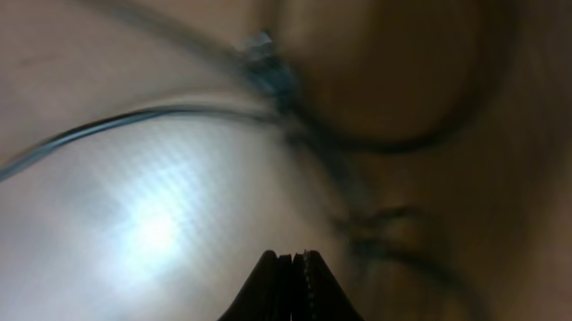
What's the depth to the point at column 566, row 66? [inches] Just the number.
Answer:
6
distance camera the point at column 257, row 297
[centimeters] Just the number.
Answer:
6
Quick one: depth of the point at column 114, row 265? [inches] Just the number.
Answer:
6
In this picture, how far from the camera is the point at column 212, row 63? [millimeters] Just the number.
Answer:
143
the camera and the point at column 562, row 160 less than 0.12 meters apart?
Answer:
no
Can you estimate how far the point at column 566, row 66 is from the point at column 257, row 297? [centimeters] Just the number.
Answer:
21
